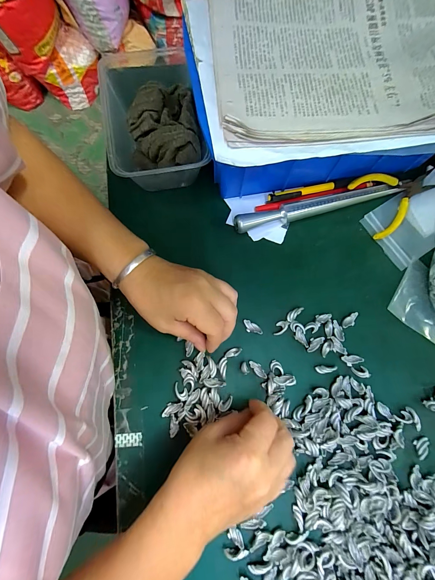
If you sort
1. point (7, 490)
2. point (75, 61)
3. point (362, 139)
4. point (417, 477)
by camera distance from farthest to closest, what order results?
point (75, 61), point (417, 477), point (362, 139), point (7, 490)

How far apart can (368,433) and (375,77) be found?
0.36 m

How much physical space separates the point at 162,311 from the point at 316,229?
21.7cm

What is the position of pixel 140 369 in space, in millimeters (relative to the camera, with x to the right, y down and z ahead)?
(-86, 89, 292)

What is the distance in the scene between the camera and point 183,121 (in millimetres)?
298

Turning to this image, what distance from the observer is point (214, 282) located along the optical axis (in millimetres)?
261

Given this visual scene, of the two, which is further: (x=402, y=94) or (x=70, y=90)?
(x=70, y=90)

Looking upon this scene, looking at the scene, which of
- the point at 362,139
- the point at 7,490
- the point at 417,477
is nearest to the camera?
the point at 7,490

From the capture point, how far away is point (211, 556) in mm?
253

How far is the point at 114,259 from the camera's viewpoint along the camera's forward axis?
248mm

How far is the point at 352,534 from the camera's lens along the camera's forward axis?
0.25 meters

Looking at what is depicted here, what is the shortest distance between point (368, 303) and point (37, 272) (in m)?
0.33

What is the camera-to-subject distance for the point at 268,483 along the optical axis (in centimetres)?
20.4

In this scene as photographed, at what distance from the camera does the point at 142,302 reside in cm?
24.8

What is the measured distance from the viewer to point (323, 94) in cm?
25.7

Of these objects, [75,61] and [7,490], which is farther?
[75,61]

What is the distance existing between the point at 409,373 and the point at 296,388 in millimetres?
132

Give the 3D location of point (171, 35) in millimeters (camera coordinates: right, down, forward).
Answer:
(-233, -1299, 1332)

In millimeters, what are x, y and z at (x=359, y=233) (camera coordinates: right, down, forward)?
(180, -72, 331)

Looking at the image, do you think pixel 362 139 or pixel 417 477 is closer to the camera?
pixel 362 139

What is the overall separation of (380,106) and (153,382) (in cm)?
36.3

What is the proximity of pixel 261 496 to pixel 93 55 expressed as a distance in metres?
1.84

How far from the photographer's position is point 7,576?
0.14 m
